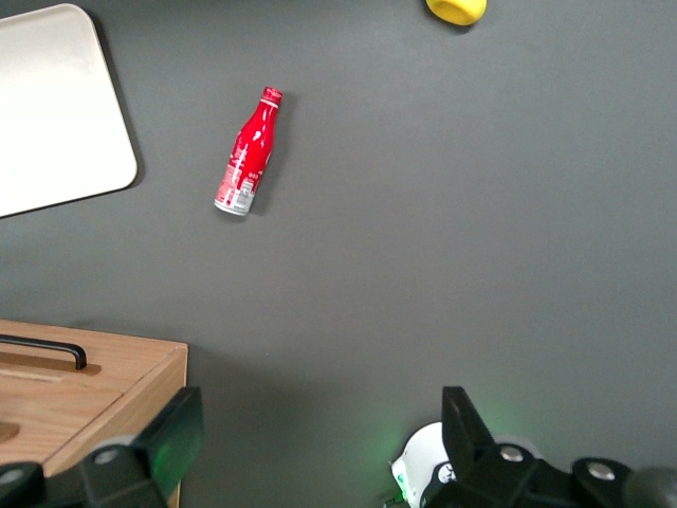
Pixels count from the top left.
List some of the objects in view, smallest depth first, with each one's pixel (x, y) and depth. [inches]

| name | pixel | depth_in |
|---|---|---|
| wooden box | [53, 414] | 17.1 |
| red bottle | [252, 149] | 22.9 |
| white tray | [63, 134] | 24.5 |

